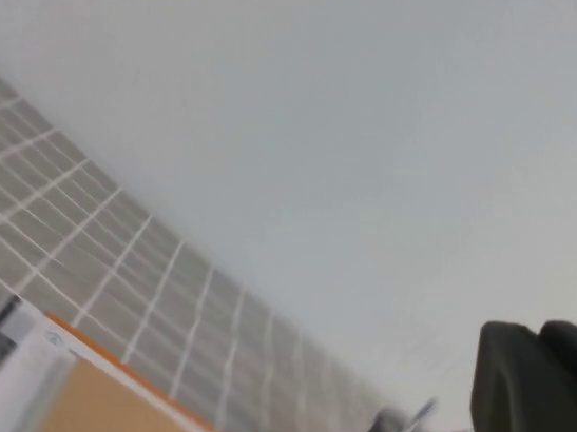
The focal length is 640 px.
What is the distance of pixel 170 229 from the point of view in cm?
78.8

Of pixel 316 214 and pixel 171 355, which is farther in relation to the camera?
pixel 316 214

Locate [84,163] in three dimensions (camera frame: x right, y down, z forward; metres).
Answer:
(-0.237, -0.061, 0.750)

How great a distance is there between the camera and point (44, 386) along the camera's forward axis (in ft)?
1.311

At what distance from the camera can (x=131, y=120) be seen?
0.761m

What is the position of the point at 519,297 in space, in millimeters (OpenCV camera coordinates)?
(291, 103, 810)

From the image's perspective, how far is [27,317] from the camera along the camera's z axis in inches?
18.28

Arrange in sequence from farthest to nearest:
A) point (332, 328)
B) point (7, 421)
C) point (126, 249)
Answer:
1. point (332, 328)
2. point (126, 249)
3. point (7, 421)

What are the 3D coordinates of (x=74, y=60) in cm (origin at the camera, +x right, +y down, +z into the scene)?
(-24.5, -17.8, 74.0)

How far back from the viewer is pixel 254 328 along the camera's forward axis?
0.733 m

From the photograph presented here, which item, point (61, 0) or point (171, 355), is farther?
point (61, 0)

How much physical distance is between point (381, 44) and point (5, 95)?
0.426 meters

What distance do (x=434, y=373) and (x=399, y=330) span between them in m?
0.082

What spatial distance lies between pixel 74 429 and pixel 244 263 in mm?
455

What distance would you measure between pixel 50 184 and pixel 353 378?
445 millimetres

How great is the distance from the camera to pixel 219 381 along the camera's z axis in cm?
58.8

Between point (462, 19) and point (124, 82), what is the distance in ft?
1.245

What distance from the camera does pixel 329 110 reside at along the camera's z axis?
0.738m

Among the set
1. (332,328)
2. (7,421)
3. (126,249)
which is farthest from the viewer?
(332,328)

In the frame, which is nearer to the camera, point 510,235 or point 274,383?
point 274,383

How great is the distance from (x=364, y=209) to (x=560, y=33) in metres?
0.283

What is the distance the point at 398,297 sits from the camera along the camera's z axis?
0.826 meters

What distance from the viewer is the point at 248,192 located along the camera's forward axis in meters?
0.782
